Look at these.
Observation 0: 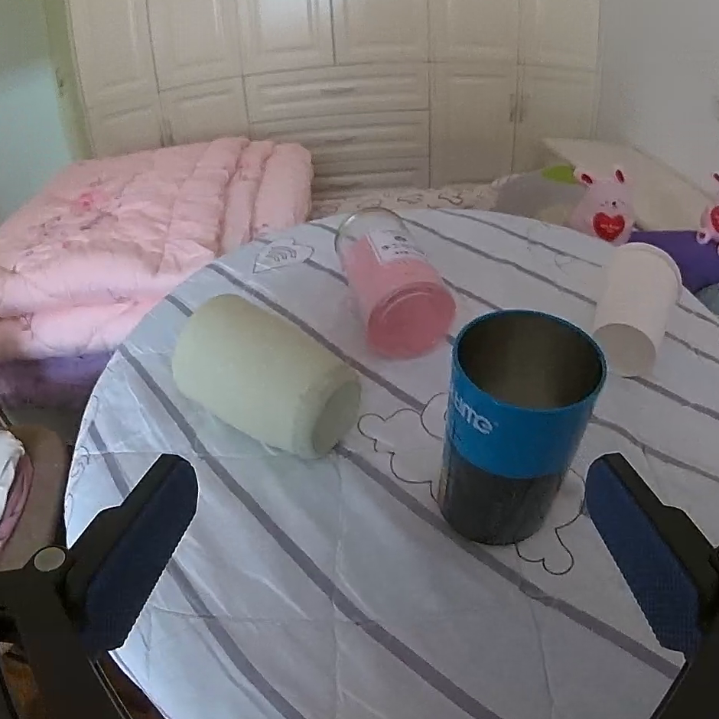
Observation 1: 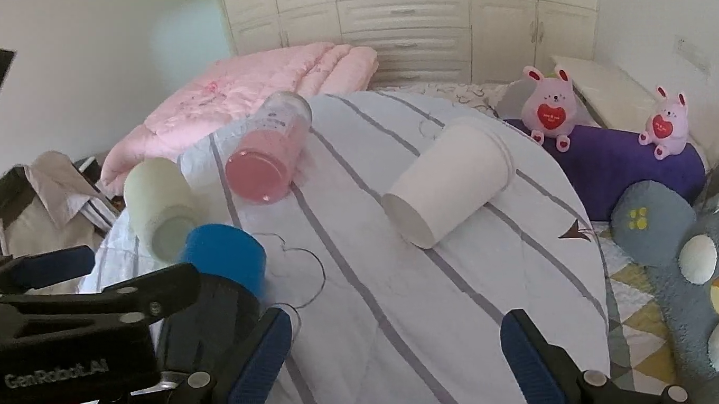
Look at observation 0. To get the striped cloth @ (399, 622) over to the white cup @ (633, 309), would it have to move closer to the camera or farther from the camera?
farther
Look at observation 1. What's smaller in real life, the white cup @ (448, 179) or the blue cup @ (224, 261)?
blue cup
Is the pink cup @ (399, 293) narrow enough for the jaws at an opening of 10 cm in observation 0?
Yes
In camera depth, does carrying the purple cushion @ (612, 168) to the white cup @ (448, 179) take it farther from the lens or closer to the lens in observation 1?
closer
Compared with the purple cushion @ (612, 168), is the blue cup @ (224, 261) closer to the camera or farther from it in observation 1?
closer
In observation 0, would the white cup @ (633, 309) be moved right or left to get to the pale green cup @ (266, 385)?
left
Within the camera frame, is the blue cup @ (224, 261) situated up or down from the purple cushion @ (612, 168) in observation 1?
down
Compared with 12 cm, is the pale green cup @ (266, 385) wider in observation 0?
No
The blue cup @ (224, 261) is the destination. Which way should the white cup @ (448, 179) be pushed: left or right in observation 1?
left
